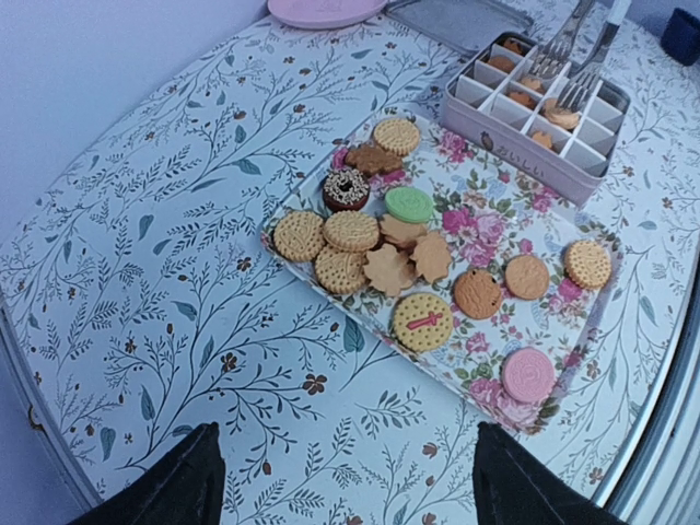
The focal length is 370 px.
Between the rectangular flower-printed tray located at (x=494, y=216) and the brown cookie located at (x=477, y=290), the bigger one in real life is the rectangular flower-printed tray.
Vertical direction of the divided pink box located at (x=479, y=112) from the brown cookie in the frame: up
Toward the rectangular flower-printed tray located at (x=494, y=216), the divided pink box located at (x=479, y=112) must move in the image in this vertical direction: down.
